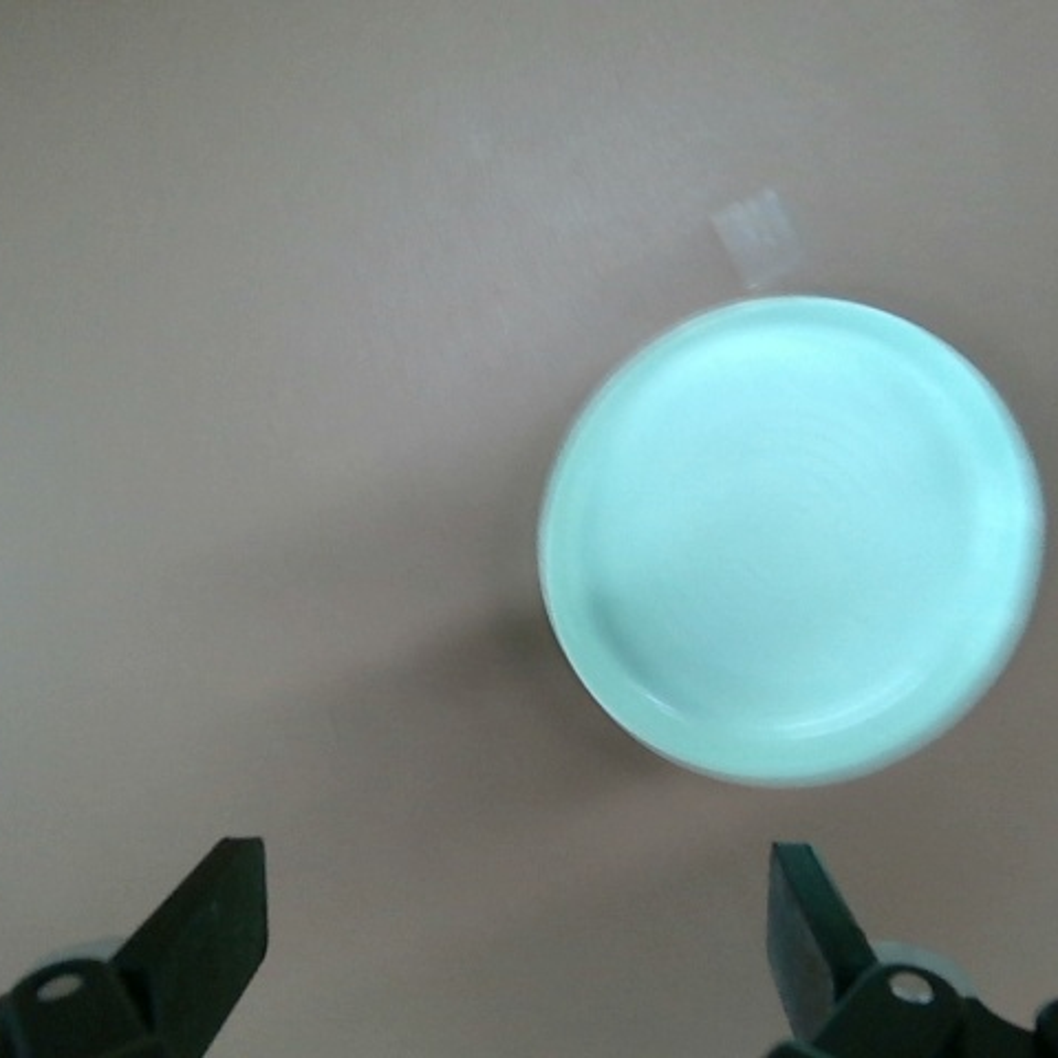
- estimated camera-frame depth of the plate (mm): 334
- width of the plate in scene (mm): 197
